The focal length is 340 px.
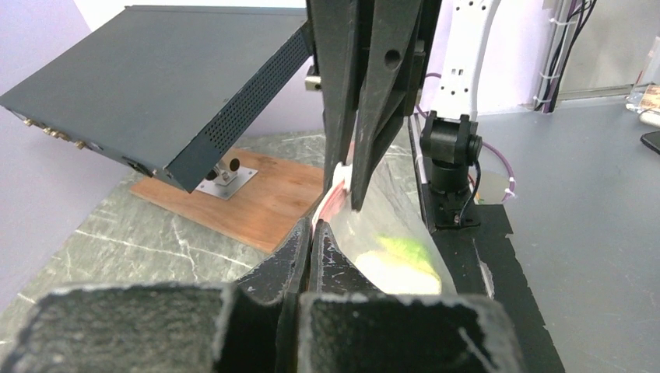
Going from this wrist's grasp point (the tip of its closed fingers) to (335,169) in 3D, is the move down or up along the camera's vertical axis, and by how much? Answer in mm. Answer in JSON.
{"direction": "up", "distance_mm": 28}

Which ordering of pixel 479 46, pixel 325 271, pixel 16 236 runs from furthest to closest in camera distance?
1. pixel 16 236
2. pixel 479 46
3. pixel 325 271

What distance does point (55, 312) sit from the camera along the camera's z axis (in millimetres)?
32

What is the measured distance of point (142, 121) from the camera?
372mm

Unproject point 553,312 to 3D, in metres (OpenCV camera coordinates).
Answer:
(0.274, 0.152, 0.405)

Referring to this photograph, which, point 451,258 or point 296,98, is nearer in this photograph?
point 451,258

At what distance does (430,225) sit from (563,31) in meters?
0.49

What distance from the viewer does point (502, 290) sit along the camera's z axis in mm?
438

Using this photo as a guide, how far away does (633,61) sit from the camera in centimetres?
74.8

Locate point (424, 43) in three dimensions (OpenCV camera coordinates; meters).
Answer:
(0.055, -0.083, 0.192)

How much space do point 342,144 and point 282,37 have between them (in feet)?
0.94

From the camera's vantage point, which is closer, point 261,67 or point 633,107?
point 261,67

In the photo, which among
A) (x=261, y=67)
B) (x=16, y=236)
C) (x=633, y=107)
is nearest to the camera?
(x=261, y=67)

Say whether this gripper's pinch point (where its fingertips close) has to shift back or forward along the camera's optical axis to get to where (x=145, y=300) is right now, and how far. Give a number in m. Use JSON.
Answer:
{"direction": "back", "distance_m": 0.116}

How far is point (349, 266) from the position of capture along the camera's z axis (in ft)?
0.30

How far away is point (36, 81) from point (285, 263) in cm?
64.5

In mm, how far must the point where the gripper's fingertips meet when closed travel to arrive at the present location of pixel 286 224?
449

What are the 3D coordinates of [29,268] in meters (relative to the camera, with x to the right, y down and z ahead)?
(-0.550, 0.147, 0.609)

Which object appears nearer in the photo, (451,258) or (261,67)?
(261,67)

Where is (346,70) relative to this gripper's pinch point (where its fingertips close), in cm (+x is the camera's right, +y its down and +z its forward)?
(1.5, -7.8, 2.1)

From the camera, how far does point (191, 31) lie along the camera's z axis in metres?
0.49

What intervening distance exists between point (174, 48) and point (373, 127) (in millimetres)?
413

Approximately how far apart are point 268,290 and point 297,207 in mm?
549

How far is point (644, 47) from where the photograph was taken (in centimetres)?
73.0

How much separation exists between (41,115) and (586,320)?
73.9cm

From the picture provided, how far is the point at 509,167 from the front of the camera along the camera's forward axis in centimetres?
61.6

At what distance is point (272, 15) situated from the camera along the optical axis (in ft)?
1.49
